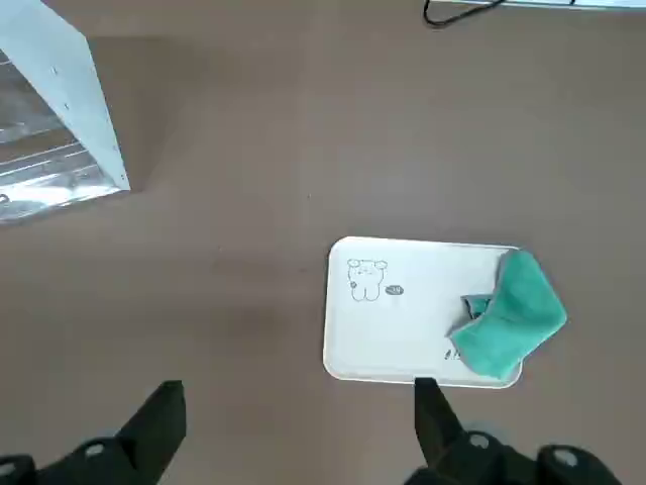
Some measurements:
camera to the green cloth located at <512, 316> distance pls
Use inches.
approx. 22.4in
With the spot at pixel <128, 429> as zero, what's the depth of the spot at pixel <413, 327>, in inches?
approx. 19.5in
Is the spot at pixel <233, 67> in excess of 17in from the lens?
yes
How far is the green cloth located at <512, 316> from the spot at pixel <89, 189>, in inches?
approx. 25.9in
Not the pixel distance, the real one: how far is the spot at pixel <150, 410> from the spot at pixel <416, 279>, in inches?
approx. 20.5in
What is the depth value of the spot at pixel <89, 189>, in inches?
approx. 23.0in
